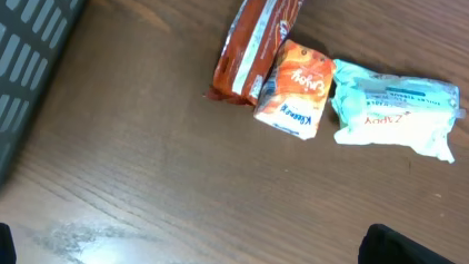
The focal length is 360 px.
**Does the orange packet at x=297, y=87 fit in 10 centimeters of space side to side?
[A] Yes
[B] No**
A

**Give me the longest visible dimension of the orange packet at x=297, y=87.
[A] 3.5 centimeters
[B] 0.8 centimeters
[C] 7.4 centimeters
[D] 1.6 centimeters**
C

